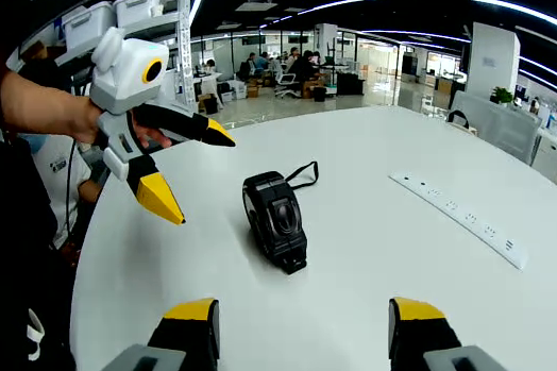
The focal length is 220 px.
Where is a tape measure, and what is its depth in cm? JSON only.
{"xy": [277, 218], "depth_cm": 21.7}
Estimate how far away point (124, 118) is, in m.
0.154
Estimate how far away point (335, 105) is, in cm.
373.8
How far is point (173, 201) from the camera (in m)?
0.155
